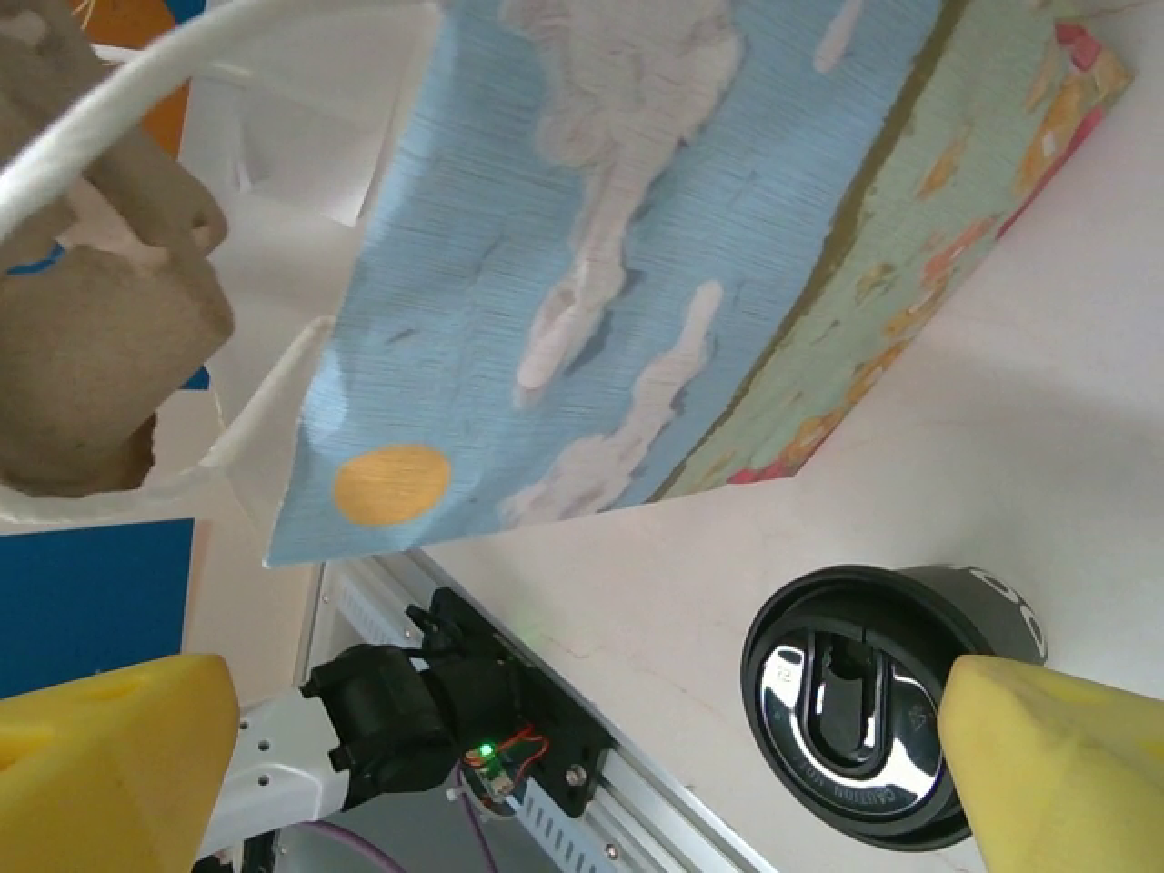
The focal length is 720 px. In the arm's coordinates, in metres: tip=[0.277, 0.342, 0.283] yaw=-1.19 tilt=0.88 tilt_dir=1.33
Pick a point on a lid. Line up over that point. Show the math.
Lid: pixel (846, 662)
Spot straight below the gripper: (1052, 521)
Gap right in the picture ≈ -0.032 m
Gap up in the picture ≈ -0.037 m
Picture right, in the arm's axes = (cos(yaw), sin(yaw)) = (cos(-1.19), sin(-1.19)) = (0.372, -0.928)
Picture up, in the arm's axes = (-sin(yaw), cos(yaw)) = (0.928, 0.372)
Move = gap right × picture right + gap up × picture up = -0.032 × (0.372, -0.928) + (-0.037) × (0.928, 0.372) = (-0.046, 0.016) m
Goal = tip + move = (0.277, 0.342) + (-0.046, 0.016) = (0.231, 0.358) m
Length of the move = √((-0.046)² + 0.016²) = 0.049 m
Lined up already (within 0.02 m)? 0.049 ≥ 0.02, so no
